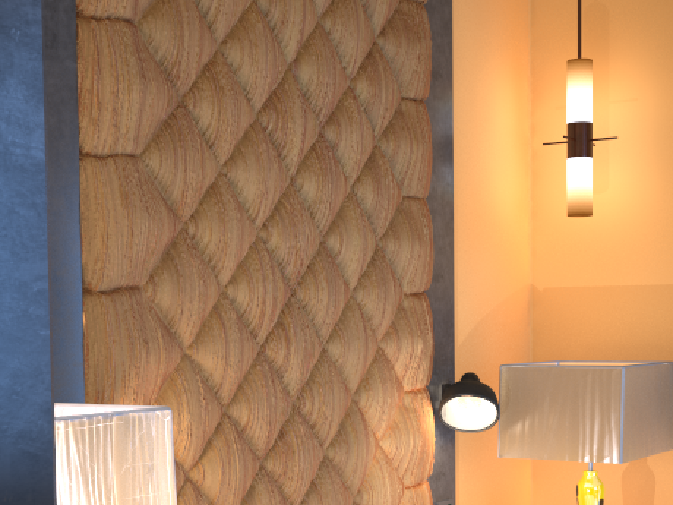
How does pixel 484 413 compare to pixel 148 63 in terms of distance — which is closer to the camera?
pixel 148 63

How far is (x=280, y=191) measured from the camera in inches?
133

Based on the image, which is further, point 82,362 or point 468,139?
point 468,139

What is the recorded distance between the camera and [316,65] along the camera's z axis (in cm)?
352

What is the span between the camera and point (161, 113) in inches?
118

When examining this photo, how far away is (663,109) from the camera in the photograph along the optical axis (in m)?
4.60

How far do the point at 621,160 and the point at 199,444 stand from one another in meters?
2.25

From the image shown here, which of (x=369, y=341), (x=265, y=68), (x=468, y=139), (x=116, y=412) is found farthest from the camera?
(x=468, y=139)

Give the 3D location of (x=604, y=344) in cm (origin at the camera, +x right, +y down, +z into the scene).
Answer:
(97, 33, 467)

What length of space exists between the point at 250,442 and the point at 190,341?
35cm

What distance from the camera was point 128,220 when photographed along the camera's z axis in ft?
9.38

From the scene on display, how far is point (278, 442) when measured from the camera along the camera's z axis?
334cm

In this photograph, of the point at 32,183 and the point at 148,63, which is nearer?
the point at 32,183

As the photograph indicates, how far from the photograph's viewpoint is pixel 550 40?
15.9 ft

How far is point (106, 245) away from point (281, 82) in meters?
0.82

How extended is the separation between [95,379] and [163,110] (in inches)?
25.2

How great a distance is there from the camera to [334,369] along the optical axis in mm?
3548

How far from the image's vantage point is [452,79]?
426 cm

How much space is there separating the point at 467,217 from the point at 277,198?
4.00 ft

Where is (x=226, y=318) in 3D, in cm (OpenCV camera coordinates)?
(-27, 16, 316)

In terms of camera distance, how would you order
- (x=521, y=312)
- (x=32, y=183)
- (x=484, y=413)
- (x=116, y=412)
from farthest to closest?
(x=521, y=312), (x=484, y=413), (x=116, y=412), (x=32, y=183)

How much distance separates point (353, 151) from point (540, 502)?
5.90 feet

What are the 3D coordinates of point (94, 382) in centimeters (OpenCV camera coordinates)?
(-52, 28, 279)
